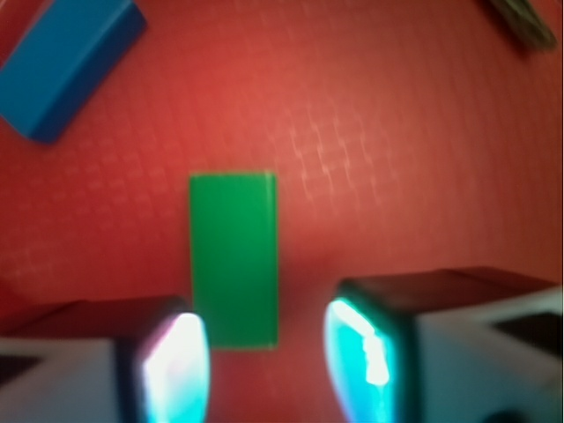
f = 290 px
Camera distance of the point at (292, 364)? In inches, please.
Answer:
4.6 in
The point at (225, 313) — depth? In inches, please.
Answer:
4.2 in
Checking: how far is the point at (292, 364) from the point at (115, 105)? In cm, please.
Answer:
12.5 cm
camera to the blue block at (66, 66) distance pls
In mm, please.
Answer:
98 mm
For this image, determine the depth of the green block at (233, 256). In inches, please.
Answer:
4.1 in
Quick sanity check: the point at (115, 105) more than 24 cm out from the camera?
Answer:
no
